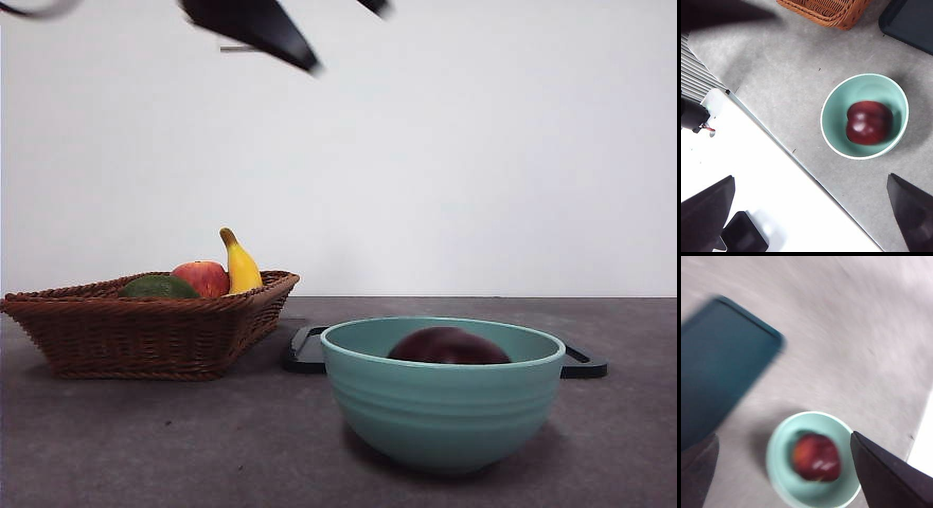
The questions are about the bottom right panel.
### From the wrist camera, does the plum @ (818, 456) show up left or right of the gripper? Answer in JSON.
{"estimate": "right"}

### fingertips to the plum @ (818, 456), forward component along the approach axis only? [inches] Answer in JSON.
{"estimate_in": 5.6}

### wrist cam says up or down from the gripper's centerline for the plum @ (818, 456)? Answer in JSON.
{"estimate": "down"}

